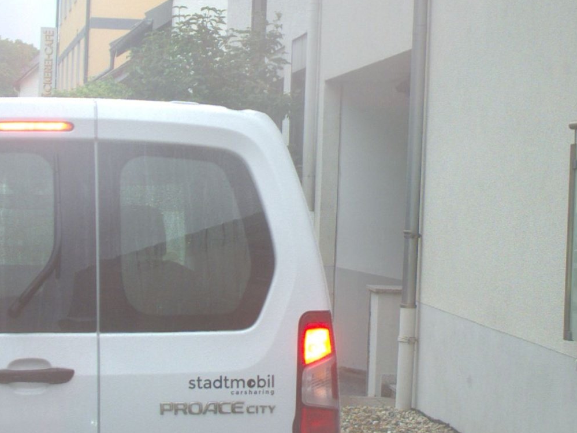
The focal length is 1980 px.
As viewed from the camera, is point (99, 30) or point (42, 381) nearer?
point (42, 381)

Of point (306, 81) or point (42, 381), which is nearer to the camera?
point (42, 381)

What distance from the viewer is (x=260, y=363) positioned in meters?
5.58

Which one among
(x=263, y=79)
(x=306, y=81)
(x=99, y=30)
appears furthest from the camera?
(x=99, y=30)

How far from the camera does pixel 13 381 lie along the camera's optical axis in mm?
5435

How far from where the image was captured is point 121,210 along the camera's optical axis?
5610mm

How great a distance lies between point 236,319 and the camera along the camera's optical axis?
5.66m

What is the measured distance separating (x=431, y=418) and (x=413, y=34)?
3337 mm

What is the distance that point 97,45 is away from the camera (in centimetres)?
6011

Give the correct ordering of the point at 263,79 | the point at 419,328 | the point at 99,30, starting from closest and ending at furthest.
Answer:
the point at 419,328, the point at 263,79, the point at 99,30

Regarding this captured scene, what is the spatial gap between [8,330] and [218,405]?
24.4 inches

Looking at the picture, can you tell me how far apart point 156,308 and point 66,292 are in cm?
25

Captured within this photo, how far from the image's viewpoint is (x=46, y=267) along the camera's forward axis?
5.54m

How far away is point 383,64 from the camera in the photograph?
1693cm

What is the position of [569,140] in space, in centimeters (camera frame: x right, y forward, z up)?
(146, 1034, 39)

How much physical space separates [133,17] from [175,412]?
161 feet

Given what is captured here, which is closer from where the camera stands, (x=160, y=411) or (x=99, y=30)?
(x=160, y=411)

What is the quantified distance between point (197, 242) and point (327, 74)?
569 inches

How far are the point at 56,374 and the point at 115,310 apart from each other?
24 cm

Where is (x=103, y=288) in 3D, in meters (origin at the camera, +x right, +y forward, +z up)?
(-0.52, 5.55, -0.20)

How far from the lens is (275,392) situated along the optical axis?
559 cm

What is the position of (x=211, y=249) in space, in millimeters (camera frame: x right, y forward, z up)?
(-217, 5603, -93)

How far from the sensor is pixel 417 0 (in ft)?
49.7
